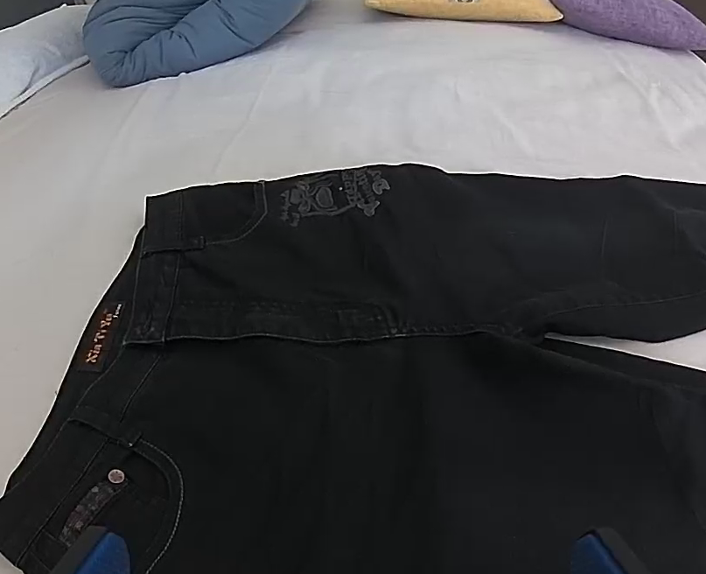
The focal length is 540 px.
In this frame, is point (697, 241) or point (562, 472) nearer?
point (562, 472)

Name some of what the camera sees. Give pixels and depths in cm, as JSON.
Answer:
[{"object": "pants", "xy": [436, 399], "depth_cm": 29.8}, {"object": "bed", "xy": [436, 101], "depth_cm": 65.2}]

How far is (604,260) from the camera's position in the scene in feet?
1.31

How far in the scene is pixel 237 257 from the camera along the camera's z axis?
0.41 m

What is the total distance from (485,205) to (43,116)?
746 mm

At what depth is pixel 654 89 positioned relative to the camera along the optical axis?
2.372ft

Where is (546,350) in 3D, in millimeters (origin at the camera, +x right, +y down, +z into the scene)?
(123, 38, 326)

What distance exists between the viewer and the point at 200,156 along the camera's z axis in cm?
57.5

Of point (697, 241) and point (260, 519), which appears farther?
point (697, 241)

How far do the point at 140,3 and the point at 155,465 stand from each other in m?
0.82

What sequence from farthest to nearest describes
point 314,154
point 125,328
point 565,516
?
1. point 314,154
2. point 125,328
3. point 565,516

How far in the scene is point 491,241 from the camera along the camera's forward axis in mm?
415

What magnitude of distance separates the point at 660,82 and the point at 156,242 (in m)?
0.81

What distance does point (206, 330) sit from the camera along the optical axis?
0.35 meters

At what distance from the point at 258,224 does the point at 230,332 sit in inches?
4.97

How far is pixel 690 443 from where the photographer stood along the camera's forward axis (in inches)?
10.42

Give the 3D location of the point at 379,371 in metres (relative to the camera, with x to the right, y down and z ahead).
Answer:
(0.016, 0.050, 0.319)

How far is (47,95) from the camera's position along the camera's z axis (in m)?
0.87
